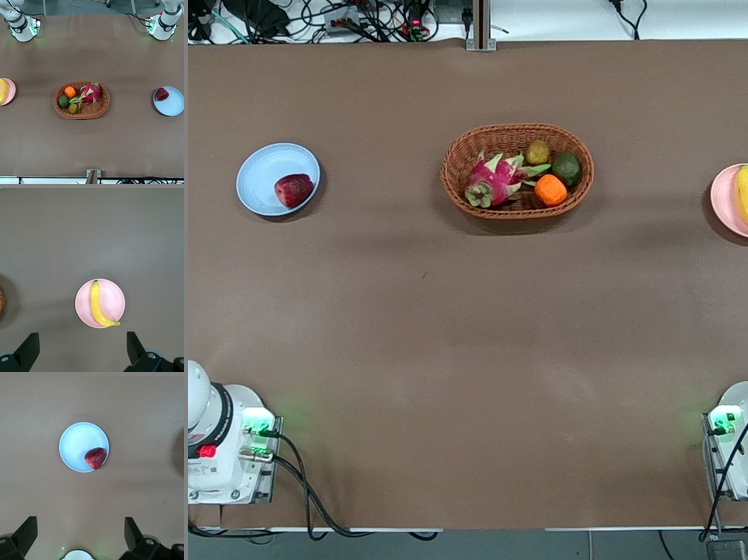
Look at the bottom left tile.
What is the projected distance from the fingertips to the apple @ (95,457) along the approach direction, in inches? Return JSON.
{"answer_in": 15.8}

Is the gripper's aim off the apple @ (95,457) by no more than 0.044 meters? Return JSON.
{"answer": false}

